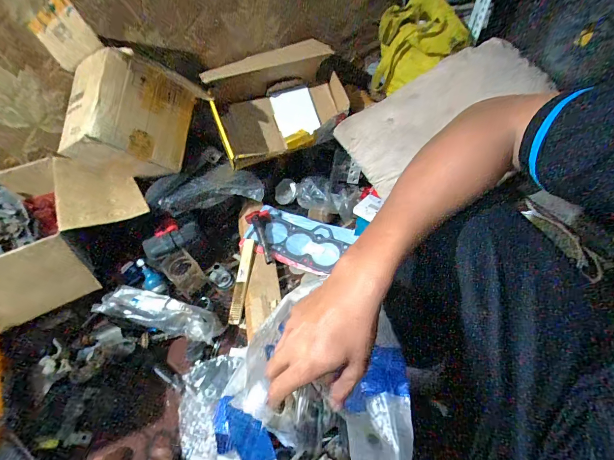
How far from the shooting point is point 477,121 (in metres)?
0.322

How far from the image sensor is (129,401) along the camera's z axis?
0.644 m

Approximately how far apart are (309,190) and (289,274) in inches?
10.86

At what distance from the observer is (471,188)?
312mm

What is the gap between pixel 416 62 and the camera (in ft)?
2.727

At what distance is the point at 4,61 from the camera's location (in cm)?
68.9

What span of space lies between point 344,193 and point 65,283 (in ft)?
2.302

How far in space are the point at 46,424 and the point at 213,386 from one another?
30.5 centimetres

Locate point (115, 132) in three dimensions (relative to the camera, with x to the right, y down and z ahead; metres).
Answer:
(-0.395, -0.202, 0.642)

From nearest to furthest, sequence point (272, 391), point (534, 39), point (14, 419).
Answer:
point (272, 391) → point (14, 419) → point (534, 39)

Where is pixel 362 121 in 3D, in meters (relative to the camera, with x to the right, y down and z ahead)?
(0.139, -0.272, 0.776)

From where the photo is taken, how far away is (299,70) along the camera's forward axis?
80.6 cm

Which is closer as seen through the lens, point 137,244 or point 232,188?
point 137,244

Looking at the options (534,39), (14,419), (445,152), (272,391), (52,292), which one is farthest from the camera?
(534,39)

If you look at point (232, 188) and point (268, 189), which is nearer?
point (232, 188)

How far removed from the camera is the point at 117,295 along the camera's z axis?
0.724m

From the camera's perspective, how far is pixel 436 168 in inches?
12.82

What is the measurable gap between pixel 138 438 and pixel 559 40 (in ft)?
4.339

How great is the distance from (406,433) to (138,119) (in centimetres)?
74.6

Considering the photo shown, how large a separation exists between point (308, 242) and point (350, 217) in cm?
14.4

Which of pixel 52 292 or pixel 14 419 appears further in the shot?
pixel 52 292

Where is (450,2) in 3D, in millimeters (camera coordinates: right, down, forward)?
(421, -669, 913)

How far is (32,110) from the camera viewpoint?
76.3cm
